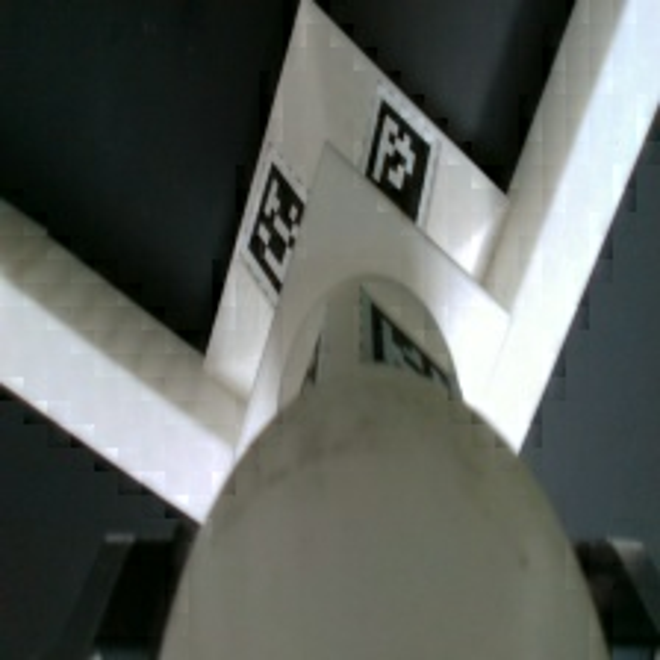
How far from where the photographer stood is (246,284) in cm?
17.9

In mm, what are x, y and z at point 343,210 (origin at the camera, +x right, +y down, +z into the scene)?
(2, -17, 121)

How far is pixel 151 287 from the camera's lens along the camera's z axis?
0.183 metres

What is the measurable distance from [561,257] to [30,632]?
23.8 centimetres

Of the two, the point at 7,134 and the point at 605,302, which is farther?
the point at 605,302

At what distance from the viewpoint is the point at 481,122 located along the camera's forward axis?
179 millimetres

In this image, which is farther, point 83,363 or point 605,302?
point 605,302

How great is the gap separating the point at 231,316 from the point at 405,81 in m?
0.084

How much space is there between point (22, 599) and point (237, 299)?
0.416 feet

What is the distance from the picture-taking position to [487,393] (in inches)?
6.65

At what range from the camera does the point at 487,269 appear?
0.180m

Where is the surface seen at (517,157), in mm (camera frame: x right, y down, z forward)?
(71, -37, 183)

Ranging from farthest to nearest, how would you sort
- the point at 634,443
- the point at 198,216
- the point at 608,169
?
1. the point at 634,443
2. the point at 198,216
3. the point at 608,169

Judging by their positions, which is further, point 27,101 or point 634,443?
point 634,443

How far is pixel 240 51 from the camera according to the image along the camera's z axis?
0.167 m

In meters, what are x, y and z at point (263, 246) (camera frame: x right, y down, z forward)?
(-0.027, -0.017, 0.175)

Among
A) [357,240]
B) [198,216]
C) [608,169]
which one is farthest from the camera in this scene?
[198,216]

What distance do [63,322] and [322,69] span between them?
0.106m

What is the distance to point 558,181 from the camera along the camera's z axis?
0.157 m

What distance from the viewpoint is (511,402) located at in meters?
0.170

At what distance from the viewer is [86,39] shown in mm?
163

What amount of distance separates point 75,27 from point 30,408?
9.0 centimetres

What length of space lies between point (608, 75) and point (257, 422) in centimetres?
12.7
